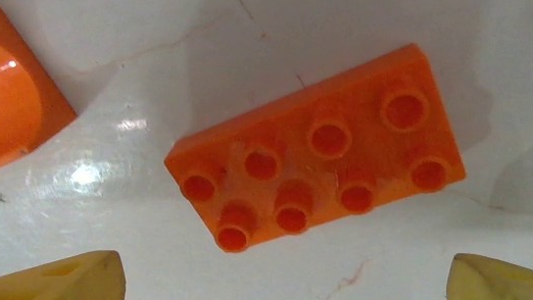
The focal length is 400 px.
> Shove the orange brick at (357, 142) away from the orange curved arch lego at (12, 108): does it go right or left in this picture?
A) right B) left
A) right
> Which of the orange brick at (357, 142) or the orange curved arch lego at (12, 108) would come nearer the other if slid rightward in the camera's view?
A) the orange curved arch lego B) the orange brick
A) the orange curved arch lego
